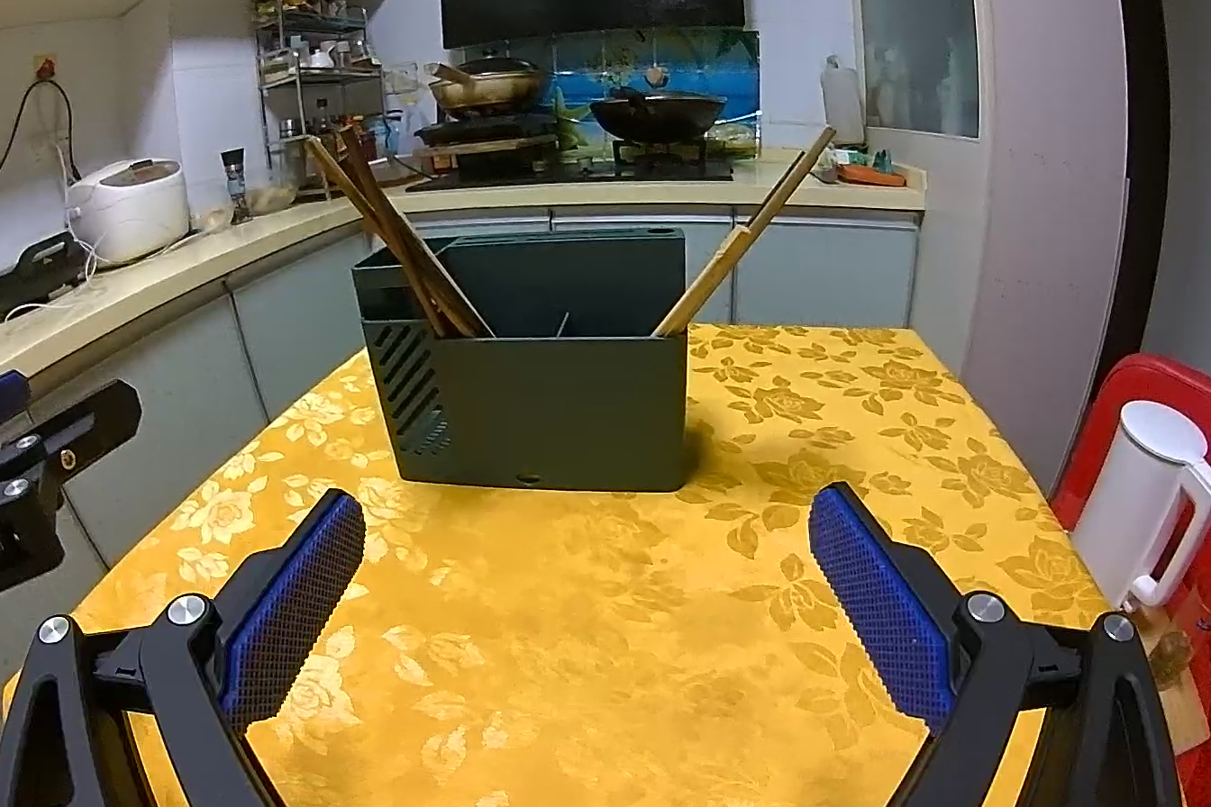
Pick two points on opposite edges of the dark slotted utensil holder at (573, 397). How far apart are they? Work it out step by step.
True size ≈ 17.4 cm
Edges: (518, 234), (523, 487)
Apparent size = √((523 − 518)² + (487 − 234)²) = 253 px
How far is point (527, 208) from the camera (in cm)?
111.6
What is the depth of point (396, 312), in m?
0.34
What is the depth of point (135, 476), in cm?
59.8
